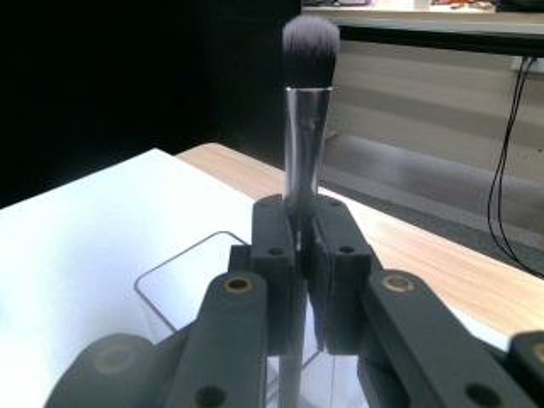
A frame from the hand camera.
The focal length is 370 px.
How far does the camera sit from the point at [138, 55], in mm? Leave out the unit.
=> 1145
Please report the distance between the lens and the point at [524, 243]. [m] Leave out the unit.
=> 1.335
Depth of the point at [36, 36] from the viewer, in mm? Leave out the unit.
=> 935
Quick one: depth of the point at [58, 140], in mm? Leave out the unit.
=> 1040
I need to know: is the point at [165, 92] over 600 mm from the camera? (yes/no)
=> yes
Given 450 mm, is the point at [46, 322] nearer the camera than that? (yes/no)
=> yes
